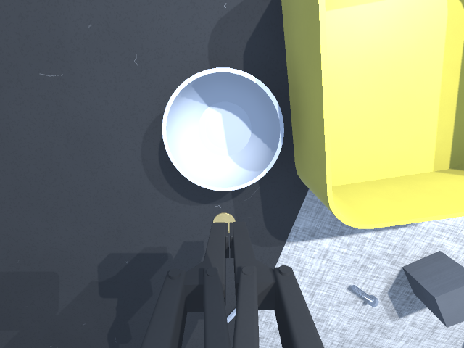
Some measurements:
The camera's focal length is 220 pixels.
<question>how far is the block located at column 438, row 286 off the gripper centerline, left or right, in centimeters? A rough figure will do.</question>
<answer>Close to 20cm right.</answer>
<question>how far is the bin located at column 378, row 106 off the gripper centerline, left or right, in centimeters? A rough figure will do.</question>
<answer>Close to 14cm right.</answer>
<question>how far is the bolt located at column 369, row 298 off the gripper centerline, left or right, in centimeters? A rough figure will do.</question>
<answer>Close to 16cm right.</answer>
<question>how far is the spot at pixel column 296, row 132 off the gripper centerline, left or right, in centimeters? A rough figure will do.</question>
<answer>Close to 6cm right.</answer>
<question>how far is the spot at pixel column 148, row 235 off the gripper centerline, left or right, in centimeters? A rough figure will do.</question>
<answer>Close to 9cm left.</answer>
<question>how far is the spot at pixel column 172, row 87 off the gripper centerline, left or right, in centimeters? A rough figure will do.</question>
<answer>Close to 5cm left.</answer>
